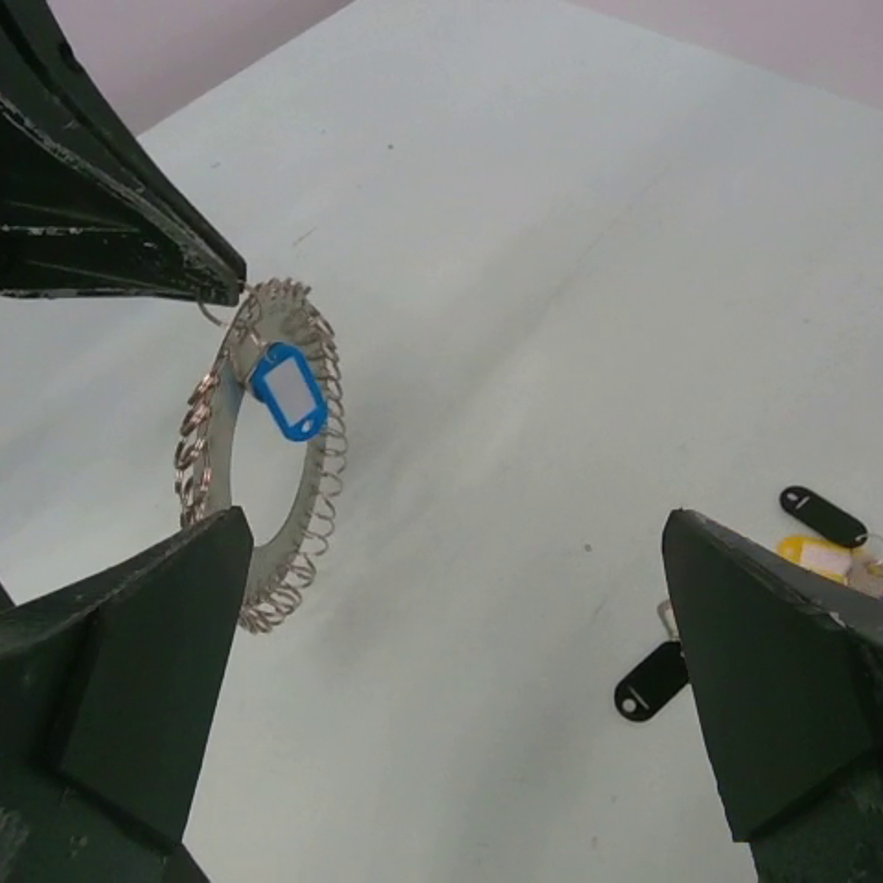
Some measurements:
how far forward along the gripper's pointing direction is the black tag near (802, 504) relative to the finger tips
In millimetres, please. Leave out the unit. 141
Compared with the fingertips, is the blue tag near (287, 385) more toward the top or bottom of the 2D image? top
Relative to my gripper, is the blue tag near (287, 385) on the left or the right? left
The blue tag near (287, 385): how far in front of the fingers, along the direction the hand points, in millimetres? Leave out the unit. 110
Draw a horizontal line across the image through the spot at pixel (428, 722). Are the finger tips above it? yes
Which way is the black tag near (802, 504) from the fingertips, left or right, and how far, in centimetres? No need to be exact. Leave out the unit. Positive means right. 19
